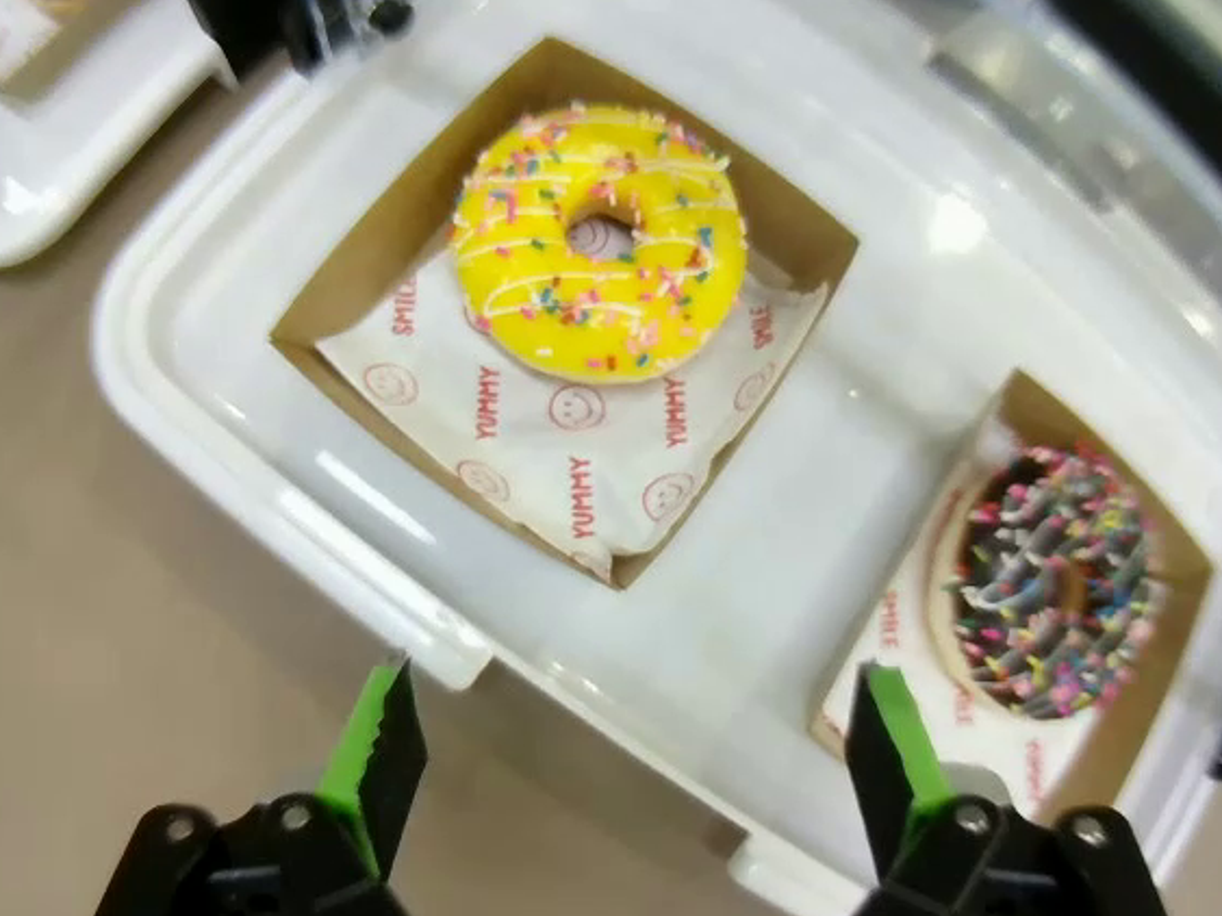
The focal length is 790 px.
<question>Let's figure out how wide the yellow donut seen at (584, 320) is.</question>
<answer>9 centimeters</answer>
<question>Give me the range from the camera to the sprinkled donut seen at (1042, 624).</question>
<answer>22 centimeters</answer>
